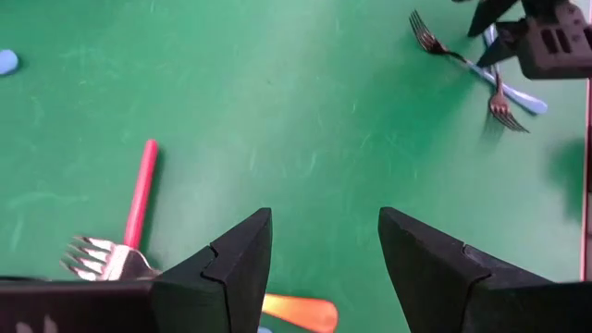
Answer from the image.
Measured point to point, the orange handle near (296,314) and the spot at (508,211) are 21 cm apart.
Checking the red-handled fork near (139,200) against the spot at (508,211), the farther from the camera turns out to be the spot at (508,211).
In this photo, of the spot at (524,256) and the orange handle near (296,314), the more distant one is the spot at (524,256).
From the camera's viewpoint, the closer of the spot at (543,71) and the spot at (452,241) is the spot at (452,241).
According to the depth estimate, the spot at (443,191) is 27 cm from the camera.
